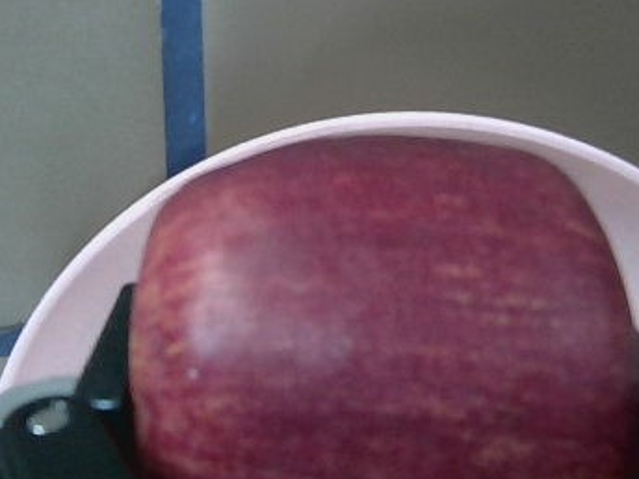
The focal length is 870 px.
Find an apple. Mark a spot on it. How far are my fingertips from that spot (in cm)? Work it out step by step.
Where the fingertips would meet: pixel (360, 324), depth ≈ 15.9 cm
Apple: pixel (387, 368), depth ≈ 11.2 cm
Forward = object depth − fingertip depth = 11.2 − 15.9 = -4.7 cm
Right of the fingertips ≈ 0.0 cm
Down from the fingertips ≈ -0.6 cm
Total distance = √(forward² + right² + down²) = √((-4.7)² + 0.0² + (-0.6)²) = 4.7 cm
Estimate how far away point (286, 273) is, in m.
0.118
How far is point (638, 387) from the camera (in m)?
0.114
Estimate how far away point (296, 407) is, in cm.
11.0
